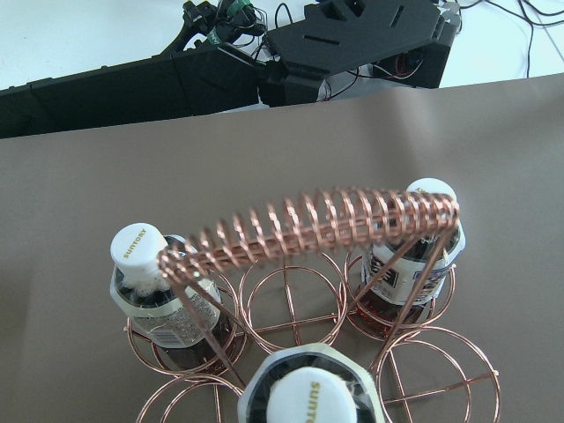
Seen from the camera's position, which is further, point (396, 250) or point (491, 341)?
point (491, 341)

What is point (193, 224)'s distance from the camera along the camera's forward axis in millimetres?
479

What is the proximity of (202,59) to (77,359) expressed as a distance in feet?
1.303

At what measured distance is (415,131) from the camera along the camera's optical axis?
1.723ft

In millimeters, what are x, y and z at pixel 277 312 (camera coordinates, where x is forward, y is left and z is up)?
(428, 6, -103)

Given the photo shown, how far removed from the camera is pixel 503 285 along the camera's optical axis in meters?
0.432

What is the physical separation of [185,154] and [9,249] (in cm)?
23.1

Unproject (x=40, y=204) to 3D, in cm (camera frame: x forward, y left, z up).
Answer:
(49.9, 29.6, 1.2)

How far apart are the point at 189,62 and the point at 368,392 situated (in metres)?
0.504

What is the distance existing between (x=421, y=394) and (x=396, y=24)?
482 millimetres

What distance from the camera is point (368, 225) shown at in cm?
14.0

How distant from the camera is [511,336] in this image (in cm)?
40.8

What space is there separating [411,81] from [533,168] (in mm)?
260

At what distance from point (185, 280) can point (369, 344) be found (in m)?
0.314

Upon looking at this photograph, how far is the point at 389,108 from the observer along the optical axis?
0.543 meters

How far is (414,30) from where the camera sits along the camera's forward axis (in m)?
0.572

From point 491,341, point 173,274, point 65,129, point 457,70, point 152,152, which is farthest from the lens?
point 457,70

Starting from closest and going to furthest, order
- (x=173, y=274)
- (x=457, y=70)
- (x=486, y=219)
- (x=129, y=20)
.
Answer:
(x=173, y=274) < (x=486, y=219) < (x=457, y=70) < (x=129, y=20)

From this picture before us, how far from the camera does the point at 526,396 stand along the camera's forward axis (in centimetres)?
38.3

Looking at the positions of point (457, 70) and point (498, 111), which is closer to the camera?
point (498, 111)

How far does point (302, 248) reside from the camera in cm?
13.5

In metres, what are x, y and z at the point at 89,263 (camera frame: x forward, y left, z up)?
(0.462, 0.217, -0.056)

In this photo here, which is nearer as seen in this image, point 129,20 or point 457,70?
point 457,70
